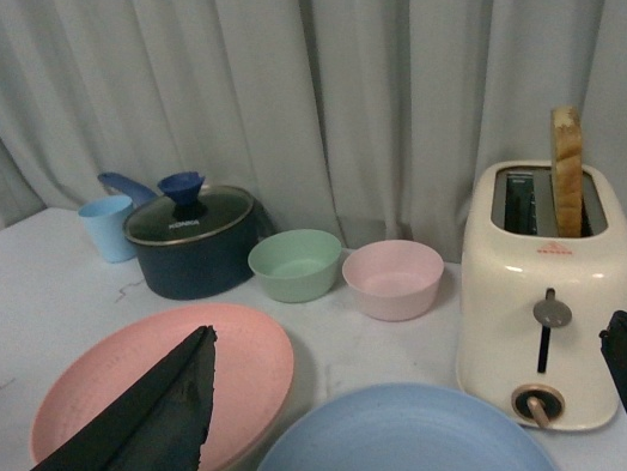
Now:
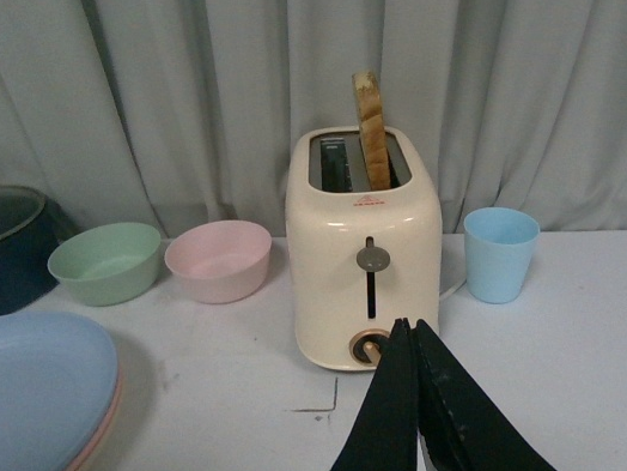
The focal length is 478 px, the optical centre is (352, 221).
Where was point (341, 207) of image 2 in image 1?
[523, 252]
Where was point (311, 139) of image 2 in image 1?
[498, 172]
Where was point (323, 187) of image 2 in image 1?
[505, 226]
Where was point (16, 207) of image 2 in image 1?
[230, 206]
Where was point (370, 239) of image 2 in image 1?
[551, 291]
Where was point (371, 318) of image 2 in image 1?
[540, 372]
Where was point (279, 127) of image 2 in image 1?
[466, 156]
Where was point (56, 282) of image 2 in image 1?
[253, 274]
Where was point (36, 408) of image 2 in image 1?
[225, 382]
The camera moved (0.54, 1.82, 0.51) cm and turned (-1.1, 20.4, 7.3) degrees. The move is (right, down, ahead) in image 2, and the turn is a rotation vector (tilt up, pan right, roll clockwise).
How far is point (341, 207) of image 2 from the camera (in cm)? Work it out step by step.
Same point in image 1: (523, 252)
Lens distortion: small
Without the rotation = (523, 252) rotated by (1.1, -20.4, -7.3) degrees = (348, 231)
Disparity in y = 231 - 207 = 24 px
Pixels from centre = 231 - 221 = 10 px
Depth = (focal length * move down - pixels from centre * move ahead) / disparity = (478 * 1.82 - 10 * 0.51) / 24 = (869.96 - 5.1) / 24 = 864.86 / 24 = 36.0 cm
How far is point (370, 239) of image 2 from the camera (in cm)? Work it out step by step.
Same point in image 1: (551, 291)
Lens distortion: small
Without the rotation = (551, 291) rotated by (1.1, -20.4, -7.3) degrees = (377, 263)
Disparity in y = 263 - 239 = 24 px
Pixels from centre = 263 - 221 = 42 px
Depth = (focal length * move down - pixels from centre * move ahead) / disparity = (478 * 1.82 - 42 * 0.51) / 24 = (869.96 - 21.42) / 24 = 848.54 / 24 = 35.4 cm
